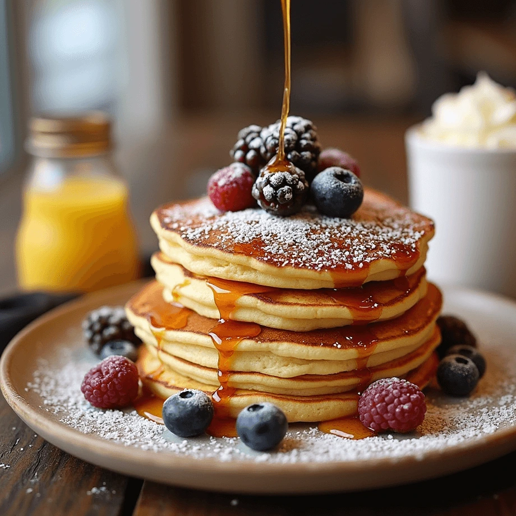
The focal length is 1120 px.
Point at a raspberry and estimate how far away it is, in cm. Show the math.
Pixel: (392, 405)
Edges: (359, 406), (426, 405)
Apparent size = √((426 - 359)² + (406 - 405)²) = 67 px
Actual size ≈ 2.2 cm
Distance = focal length × actual size / apparent size = 1120 × 2.2 / 67 = 36.8 cm
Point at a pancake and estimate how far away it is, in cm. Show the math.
Pixel: (282, 344)
Edges: (137, 332), (424, 341)
Apparent size = √((424 - 137)² + (341 - 332)²) = 287 px
Actual size ≈ 9.8 cm
Distance = focal length × actual size / apparent size = 1120 × 9.8 / 287 = 38.2 cm
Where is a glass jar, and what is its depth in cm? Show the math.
Pixel: (74, 210)
Edges: (69, 118), (79, 291)
Apparent size = √((79 - 69)² + (291 - 118)²) = 173 px
Actual size ≈ 8.2 cm
Distance = focal length × actual size / apparent size = 1120 × 8.2 / 173 = 53.1 cm
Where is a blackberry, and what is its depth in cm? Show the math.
Pixel: (293, 143)
Edges: (263, 129), (318, 156)
Apparent size = √((318 - 263)² + (156 - 129)²) = 61 px
Actual size ≈ 2.2 cm
Distance = focal length × actual size / apparent size = 1120 × 2.2 / 61 = 40.4 cm
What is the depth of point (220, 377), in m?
0.378
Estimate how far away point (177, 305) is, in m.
0.405
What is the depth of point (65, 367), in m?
0.418
